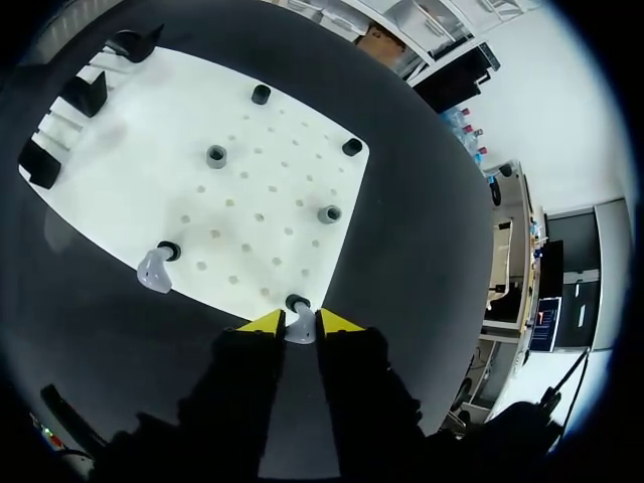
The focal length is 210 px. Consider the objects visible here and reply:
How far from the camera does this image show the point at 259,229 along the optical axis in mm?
124

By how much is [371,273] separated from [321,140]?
0.110 metres

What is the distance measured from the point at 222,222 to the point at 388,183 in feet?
0.471

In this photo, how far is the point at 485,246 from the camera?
29.1cm

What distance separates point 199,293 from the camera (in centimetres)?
10.7

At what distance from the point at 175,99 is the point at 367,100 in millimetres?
180

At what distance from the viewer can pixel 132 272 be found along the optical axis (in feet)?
0.306

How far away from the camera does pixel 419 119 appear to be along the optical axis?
0.225 m

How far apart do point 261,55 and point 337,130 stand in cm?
10.5

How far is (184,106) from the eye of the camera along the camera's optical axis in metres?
0.107

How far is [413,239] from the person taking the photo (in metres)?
0.188

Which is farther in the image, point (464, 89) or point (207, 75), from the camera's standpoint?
point (464, 89)

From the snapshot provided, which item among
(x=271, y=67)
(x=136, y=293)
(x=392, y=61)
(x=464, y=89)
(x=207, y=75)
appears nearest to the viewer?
(x=136, y=293)

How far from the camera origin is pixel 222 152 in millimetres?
108

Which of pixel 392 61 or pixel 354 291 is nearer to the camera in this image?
pixel 354 291

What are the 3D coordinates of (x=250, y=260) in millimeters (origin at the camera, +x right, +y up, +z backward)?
(-34, -15, -120)

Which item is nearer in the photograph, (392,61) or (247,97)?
(247,97)

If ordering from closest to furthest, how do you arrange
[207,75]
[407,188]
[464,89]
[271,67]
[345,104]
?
1. [207,75]
2. [271,67]
3. [345,104]
4. [407,188]
5. [464,89]

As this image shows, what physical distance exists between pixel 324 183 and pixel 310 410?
0.590 feet

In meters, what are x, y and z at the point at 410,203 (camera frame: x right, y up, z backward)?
(0.099, 0.030, -0.191)

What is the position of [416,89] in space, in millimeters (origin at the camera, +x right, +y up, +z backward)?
(792, 1082, -1155)

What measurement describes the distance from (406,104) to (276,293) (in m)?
0.268

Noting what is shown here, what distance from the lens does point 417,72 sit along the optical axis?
1.009 m
